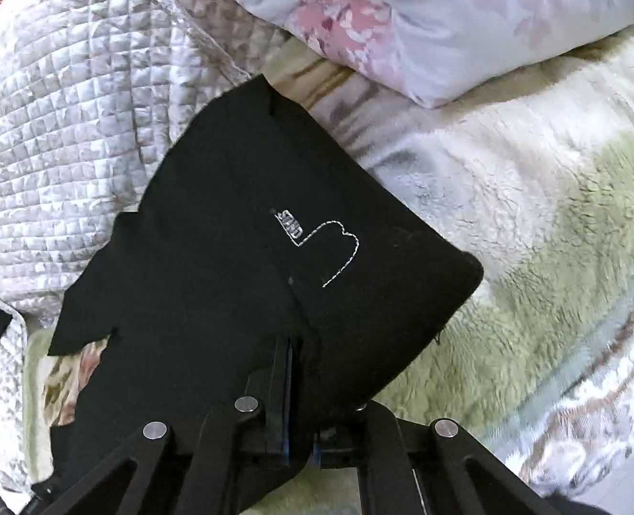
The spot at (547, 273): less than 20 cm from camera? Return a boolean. True
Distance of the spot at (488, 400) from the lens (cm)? Around 9.4 cm
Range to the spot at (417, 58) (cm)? Around 13.5 cm
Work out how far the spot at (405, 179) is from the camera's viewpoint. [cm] Around 15.2 cm
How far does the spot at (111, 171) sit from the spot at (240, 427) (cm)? Around 48.9 cm
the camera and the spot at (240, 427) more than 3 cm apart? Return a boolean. True
